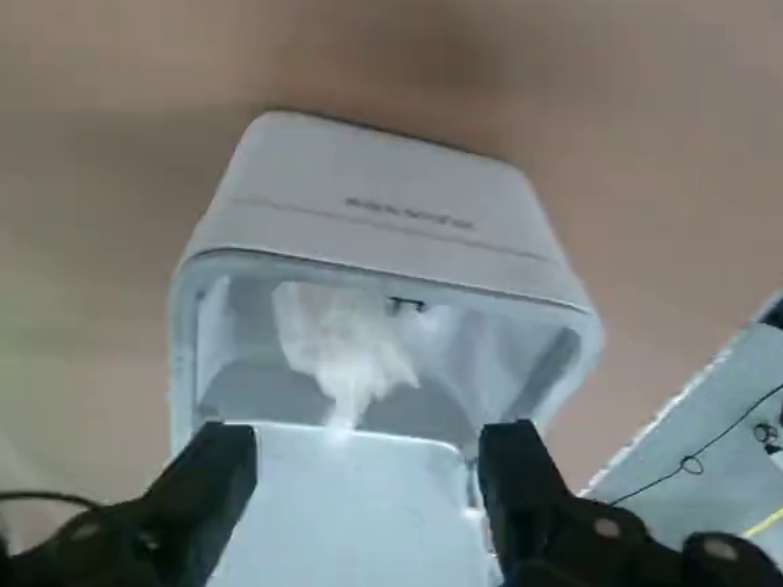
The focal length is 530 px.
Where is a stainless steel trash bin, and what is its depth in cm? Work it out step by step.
Location: (375, 227)
Edges: (171, 349), (599, 349)
Apparent size = 599 - 171 = 428 px
True size ~ 14.5 cm
Depth = focal length * true size / apparent size = 530 * 14.5 / 428 = 18.0 cm
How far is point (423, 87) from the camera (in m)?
0.245
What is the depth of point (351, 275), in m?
0.160
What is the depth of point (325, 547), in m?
0.218
